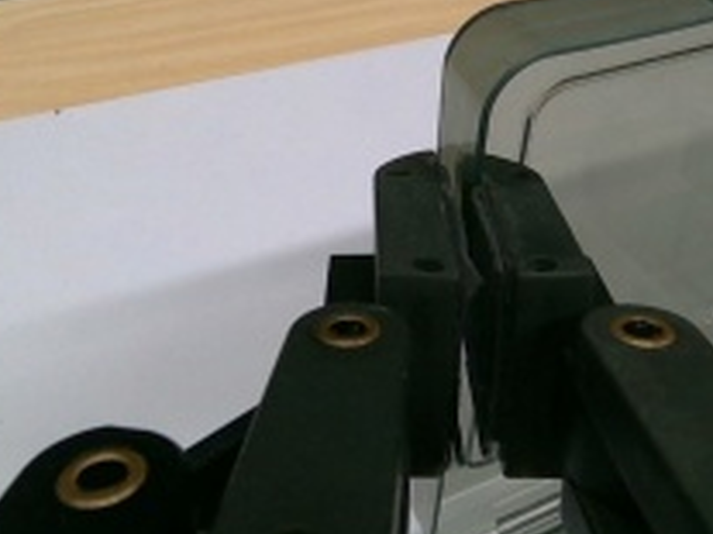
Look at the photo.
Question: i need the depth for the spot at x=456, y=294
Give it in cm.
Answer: 8.1 cm

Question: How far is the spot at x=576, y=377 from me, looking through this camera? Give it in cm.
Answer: 7.2 cm

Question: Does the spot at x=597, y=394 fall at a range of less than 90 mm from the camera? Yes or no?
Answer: yes

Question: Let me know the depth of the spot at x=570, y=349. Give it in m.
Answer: 0.075 m

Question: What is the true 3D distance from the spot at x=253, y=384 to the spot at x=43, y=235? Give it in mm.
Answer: 91 mm

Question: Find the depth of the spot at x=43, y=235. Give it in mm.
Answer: 260 mm

